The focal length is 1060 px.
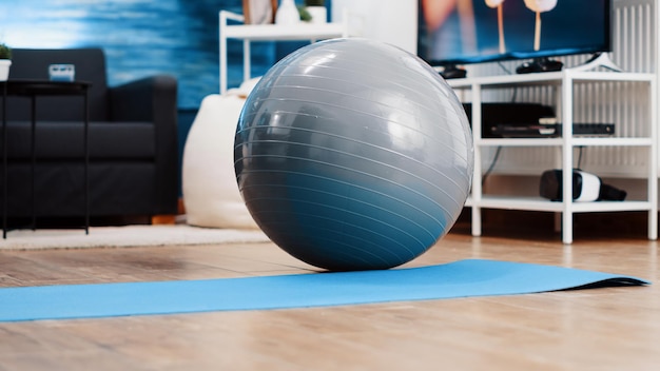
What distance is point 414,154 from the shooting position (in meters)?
2.24

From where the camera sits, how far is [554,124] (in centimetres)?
392

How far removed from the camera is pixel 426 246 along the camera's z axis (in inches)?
95.0

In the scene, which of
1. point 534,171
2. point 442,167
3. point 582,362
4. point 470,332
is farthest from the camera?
point 534,171

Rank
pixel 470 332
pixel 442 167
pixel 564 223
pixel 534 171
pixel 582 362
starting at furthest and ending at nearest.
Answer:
pixel 534 171 → pixel 564 223 → pixel 442 167 → pixel 470 332 → pixel 582 362

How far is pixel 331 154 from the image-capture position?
7.25 ft

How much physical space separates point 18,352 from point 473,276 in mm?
1203

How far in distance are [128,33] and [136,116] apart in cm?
104

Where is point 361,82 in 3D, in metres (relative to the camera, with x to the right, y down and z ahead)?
(0.07, -0.22, 2.25)

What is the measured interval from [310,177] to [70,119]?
10.3 ft

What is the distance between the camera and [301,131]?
2232 mm

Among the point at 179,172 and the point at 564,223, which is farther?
the point at 179,172

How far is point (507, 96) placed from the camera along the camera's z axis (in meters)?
4.64

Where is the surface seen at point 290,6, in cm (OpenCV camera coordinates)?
(-19, -87, 512)

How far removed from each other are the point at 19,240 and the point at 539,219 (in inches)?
86.9

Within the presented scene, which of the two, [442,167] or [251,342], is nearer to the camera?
[251,342]

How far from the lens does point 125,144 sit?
4.53 metres

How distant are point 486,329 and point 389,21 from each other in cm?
359

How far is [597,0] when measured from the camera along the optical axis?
12.5 ft

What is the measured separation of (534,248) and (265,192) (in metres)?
1.39

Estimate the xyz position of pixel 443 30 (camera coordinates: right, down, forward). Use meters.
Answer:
(0.48, -0.66, 4.46)

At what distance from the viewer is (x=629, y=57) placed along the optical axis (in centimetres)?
400

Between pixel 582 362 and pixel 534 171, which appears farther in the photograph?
pixel 534 171
